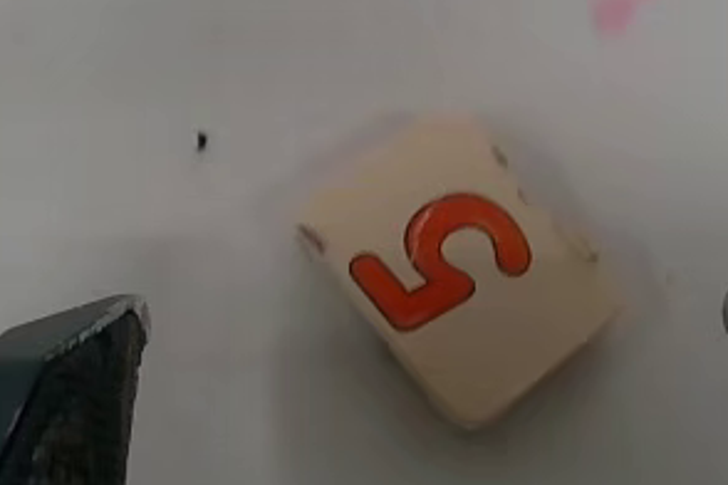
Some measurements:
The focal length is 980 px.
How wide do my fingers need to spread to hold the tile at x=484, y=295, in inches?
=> 1.4 in
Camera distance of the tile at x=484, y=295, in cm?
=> 11.9 cm
